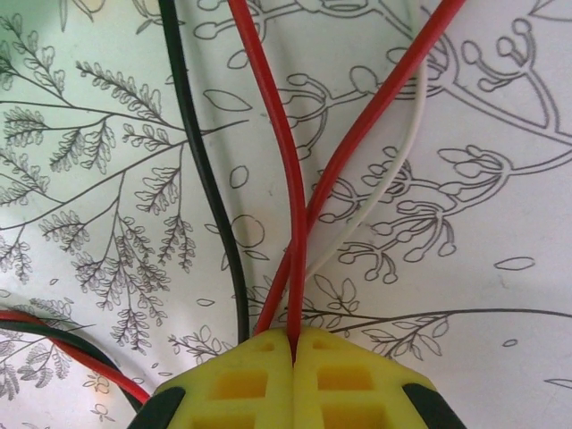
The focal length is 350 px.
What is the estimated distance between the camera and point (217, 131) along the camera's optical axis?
8.0 cm

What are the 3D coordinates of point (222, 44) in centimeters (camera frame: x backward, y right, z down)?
(-7.2, -1.4, -3.5)

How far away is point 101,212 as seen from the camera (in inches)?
3.91

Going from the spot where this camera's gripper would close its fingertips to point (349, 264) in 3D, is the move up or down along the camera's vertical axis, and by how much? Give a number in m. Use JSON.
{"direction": "up", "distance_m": 0.024}

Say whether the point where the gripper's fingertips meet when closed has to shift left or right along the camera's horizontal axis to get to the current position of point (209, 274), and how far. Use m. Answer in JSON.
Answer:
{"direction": "left", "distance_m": 0.023}

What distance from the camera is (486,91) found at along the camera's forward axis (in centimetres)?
6.2

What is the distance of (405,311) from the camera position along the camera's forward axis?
3.20 inches

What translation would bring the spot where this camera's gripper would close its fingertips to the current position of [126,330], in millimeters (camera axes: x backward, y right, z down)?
(-21, -55, 3)

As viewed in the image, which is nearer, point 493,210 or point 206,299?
point 493,210

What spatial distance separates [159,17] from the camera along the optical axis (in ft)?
0.244

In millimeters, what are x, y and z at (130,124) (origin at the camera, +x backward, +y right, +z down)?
(-86, -39, -22)

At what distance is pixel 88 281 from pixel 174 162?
0.185ft

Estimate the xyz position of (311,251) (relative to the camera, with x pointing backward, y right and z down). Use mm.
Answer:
(-83, 5, 9)

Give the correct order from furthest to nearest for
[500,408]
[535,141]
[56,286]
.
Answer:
[56,286] > [500,408] > [535,141]

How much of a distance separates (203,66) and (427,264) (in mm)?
65

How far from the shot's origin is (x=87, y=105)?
88mm

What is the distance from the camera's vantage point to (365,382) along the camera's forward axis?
0.070 metres

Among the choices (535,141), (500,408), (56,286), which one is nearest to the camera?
(535,141)

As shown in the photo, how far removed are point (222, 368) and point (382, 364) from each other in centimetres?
3.3

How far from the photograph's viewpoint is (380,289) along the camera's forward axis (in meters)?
0.081

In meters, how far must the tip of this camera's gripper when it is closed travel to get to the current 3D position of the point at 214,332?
0.025

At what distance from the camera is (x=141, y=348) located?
115mm

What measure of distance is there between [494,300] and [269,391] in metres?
0.051

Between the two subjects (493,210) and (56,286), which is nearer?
(493,210)

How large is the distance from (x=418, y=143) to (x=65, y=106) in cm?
8.8

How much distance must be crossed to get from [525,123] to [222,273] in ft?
0.248

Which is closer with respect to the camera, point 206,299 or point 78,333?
point 206,299
